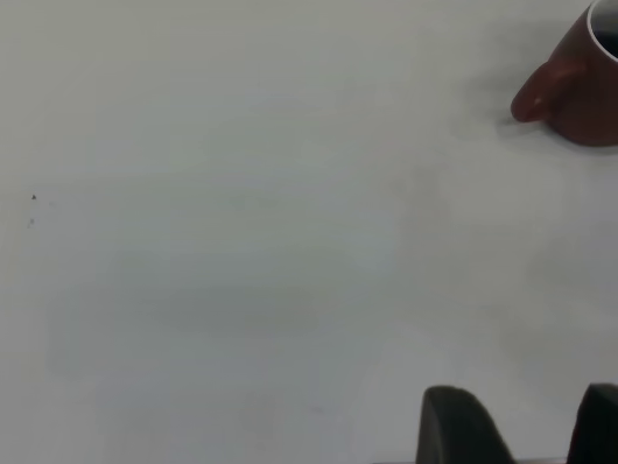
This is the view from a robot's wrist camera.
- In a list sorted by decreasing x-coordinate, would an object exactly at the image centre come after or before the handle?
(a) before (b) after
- b
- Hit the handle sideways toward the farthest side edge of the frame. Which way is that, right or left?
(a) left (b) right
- a
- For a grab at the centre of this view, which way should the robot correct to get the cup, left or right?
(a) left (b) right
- b
